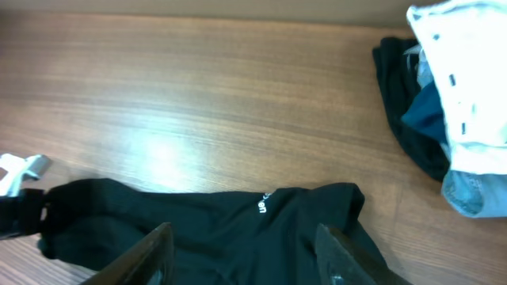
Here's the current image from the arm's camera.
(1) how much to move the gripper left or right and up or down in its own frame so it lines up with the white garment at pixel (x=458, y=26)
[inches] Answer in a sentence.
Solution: The alignment correction needed for the white garment at pixel (x=458, y=26) in the gripper's own frame is 9.6in right and 2.8in up.
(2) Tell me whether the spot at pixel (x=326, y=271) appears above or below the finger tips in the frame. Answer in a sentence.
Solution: In the frame, the spot at pixel (x=326, y=271) is below the finger tips.
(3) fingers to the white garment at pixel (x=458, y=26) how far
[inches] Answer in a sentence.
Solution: The distance separating the white garment at pixel (x=458, y=26) from the fingertips is 14.3in.
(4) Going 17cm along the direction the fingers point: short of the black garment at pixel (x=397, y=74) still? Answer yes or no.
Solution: yes
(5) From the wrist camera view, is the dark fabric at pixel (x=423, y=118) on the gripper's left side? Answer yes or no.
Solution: no
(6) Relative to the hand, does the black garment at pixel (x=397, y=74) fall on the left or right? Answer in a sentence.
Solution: To bring the tool in line with the black garment at pixel (x=397, y=74), nudge it right.
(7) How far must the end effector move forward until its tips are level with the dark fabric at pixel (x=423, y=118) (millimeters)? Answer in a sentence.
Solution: The dark fabric at pixel (x=423, y=118) lies ahead of the gripper tips, along the gripper axis, by 240mm.
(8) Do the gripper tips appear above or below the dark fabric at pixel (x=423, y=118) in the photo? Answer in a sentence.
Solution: In the photo, the gripper tips are below the dark fabric at pixel (x=423, y=118).
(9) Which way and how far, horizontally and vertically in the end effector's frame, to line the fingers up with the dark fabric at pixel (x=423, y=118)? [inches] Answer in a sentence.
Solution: The in-plane displacement from the gripper axis to the dark fabric at pixel (x=423, y=118) amounts to 8.6in right and 1.5in down.
